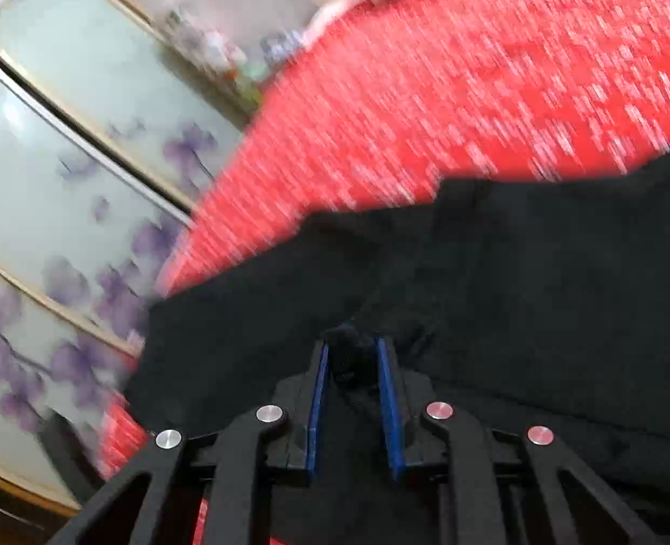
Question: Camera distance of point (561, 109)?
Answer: around 18.9cm

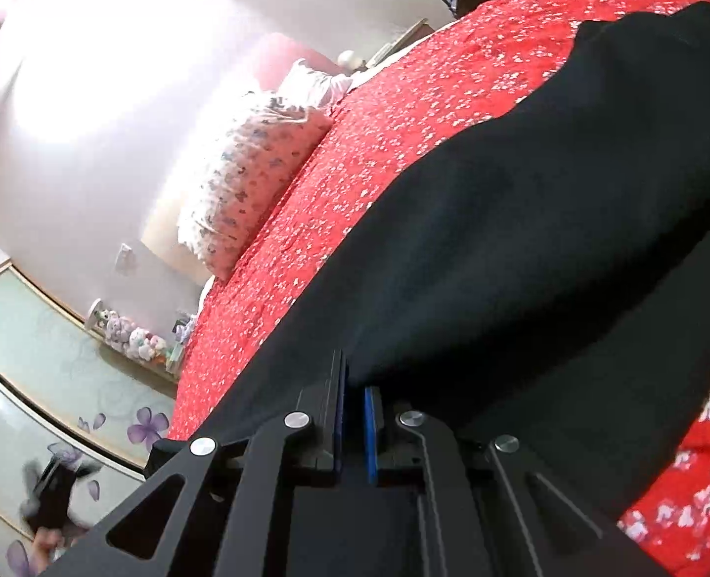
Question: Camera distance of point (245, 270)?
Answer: around 82.2cm

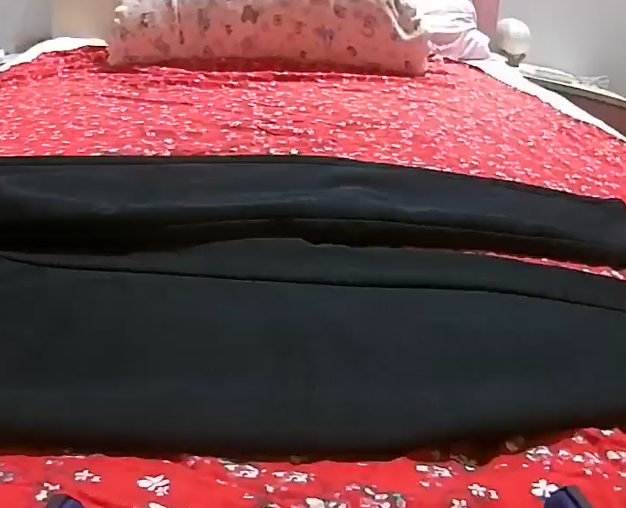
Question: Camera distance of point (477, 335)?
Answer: around 26.3cm

